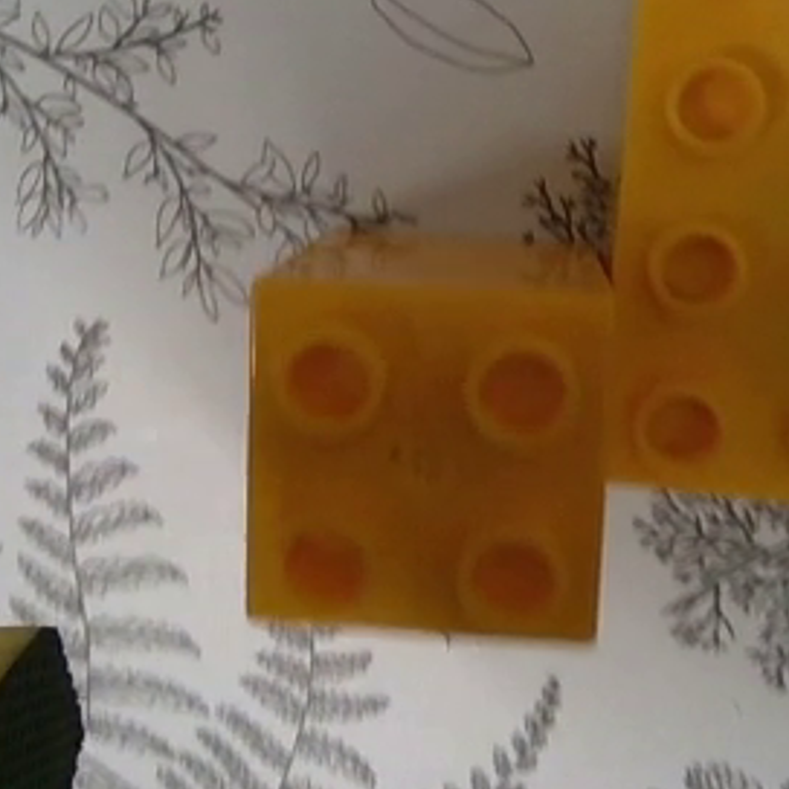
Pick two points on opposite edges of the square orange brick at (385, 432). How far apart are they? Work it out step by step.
Actual size ~ 3.0 cm
Edge pixels: (251, 425), (605, 445)
Size in the image = sqrt((605 - 251)**2 + (445 - 425)**2) = 355 px
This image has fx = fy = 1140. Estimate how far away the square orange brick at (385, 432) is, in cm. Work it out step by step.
Distance = focal length * actual size / size in the image = 1140 * 3.0 / 355 = 9.6 cm
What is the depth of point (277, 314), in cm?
9.8
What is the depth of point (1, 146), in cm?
13.8
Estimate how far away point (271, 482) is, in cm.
9.9
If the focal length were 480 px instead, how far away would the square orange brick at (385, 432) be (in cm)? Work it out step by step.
Distance = focal length * actual size / size in the image = 480 * 3.0 / 355 = 4.1 cm
